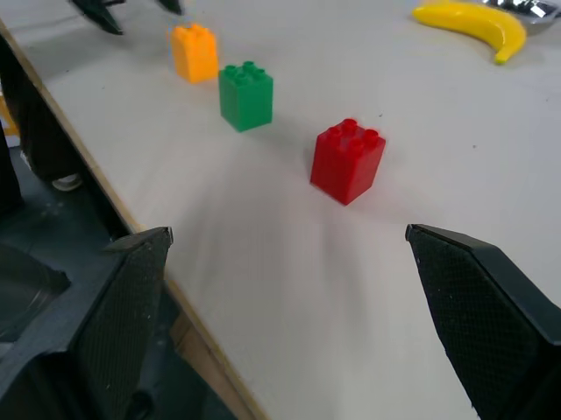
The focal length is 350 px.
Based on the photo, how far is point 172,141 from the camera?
0.873ft

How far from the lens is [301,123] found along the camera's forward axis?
0.288 metres

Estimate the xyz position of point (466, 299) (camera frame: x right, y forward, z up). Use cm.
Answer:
(4.1, 7.4, -2.0)

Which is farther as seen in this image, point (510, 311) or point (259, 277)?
point (259, 277)

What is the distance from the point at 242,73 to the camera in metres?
0.259

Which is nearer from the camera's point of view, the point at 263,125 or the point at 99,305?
the point at 99,305

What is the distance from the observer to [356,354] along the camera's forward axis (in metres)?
0.156

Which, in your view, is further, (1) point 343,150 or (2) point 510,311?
(1) point 343,150

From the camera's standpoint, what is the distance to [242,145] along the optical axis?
26.4 centimetres

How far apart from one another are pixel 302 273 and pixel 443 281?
107 millimetres

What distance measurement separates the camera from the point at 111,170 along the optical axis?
0.240m

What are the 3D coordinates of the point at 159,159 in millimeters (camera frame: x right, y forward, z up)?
(-83, 250, 35)

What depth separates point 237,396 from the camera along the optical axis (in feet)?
0.494

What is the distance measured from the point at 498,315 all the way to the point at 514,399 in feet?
0.048

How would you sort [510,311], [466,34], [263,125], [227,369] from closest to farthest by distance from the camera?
[510,311] < [227,369] < [263,125] < [466,34]

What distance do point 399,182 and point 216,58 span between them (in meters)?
0.211

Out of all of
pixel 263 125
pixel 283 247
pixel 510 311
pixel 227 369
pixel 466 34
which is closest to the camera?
pixel 510 311

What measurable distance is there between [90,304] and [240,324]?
11.2cm

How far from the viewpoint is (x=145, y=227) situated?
0.204 meters

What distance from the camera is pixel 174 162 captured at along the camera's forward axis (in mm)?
248

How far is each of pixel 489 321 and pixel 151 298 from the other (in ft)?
0.247

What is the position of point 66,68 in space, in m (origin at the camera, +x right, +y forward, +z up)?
(-0.208, 0.342, 0.139)

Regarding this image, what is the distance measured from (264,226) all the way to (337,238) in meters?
0.044
